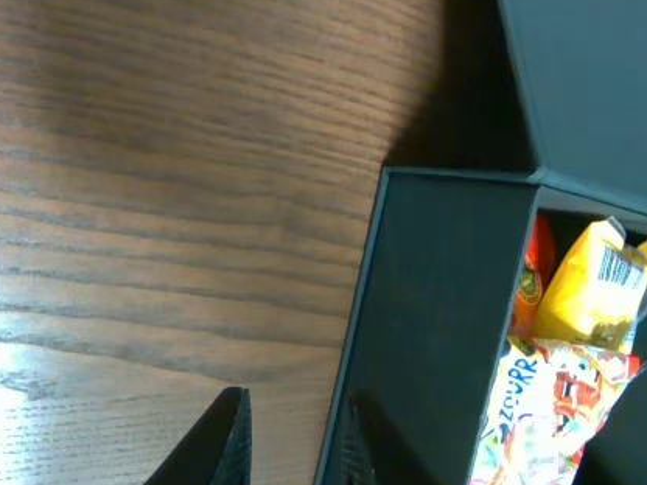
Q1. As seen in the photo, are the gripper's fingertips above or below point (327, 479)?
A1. above

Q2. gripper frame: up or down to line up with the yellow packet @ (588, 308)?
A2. down

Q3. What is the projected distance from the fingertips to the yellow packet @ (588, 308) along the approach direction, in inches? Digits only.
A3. 5.3

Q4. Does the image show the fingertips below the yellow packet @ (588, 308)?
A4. yes

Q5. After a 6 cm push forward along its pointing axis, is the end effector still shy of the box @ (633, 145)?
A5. yes

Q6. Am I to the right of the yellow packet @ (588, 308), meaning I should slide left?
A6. no

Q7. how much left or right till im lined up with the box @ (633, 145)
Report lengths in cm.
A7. right 13.8

